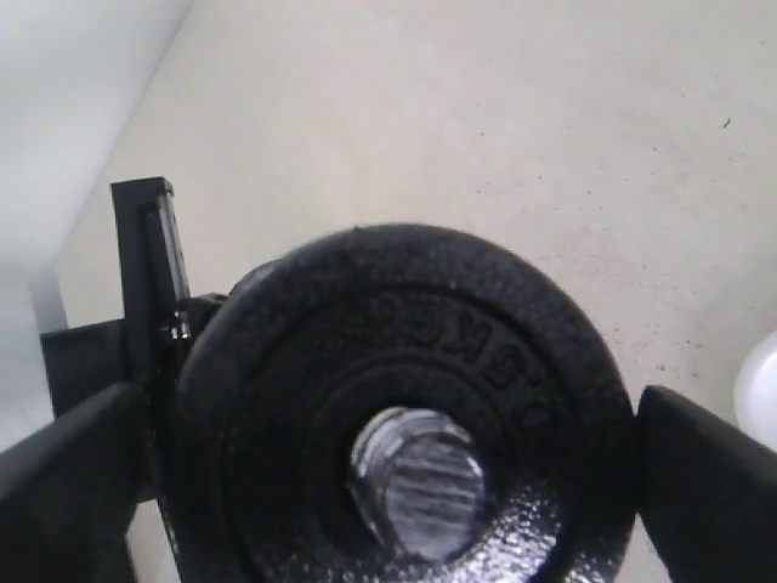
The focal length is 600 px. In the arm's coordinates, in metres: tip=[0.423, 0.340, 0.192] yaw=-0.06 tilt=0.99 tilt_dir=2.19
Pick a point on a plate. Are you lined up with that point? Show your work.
Plate: pixel (402, 327)
Spot straight below the gripper: (384, 424)
Gap right in the picture ≈ 0.016 m
Gap up in the picture ≈ 0.015 m
Picture right, in the arm's axes = (cos(yaw), sin(yaw)) = (cos(-0.06), sin(-0.06)) = (0.998, -0.060)
Picture up, in the arm's axes = (-sin(yaw), cos(yaw)) = (0.060, 0.998)
Move = gap right · picture right + gap up · picture up = 0.016 · (0.998, -0.060) + 0.015 · (0.060, 0.998) = (0.017, 0.014) m
New position = tip + move = (0.423, 0.340) + (0.017, 0.014) = (0.440, 0.354) m
Length of the move = √(0.017² + 0.014²) = 0.022 m
Lined up (within 0.02 m)? 0.022 ≥ 0.02, so no
